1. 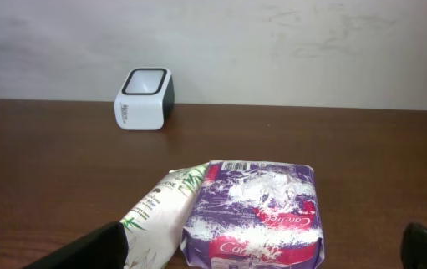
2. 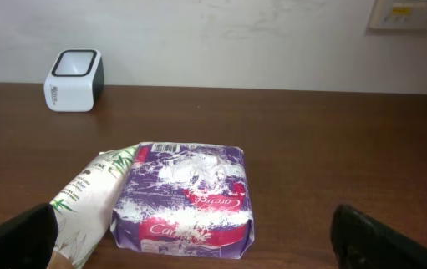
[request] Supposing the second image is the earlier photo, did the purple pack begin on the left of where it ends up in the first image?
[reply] yes
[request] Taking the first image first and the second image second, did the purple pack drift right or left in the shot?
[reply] left
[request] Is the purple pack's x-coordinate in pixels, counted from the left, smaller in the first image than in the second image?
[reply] no
